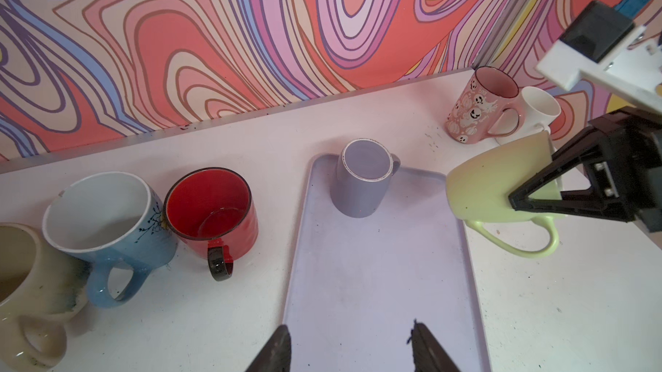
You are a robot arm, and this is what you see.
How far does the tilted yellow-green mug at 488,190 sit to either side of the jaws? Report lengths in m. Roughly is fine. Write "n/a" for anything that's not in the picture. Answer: It's 0.15 metres right.
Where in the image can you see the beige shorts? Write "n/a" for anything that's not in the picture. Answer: n/a
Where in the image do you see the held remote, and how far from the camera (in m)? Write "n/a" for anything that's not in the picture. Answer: n/a
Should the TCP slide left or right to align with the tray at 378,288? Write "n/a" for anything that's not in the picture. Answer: Right, that's it.
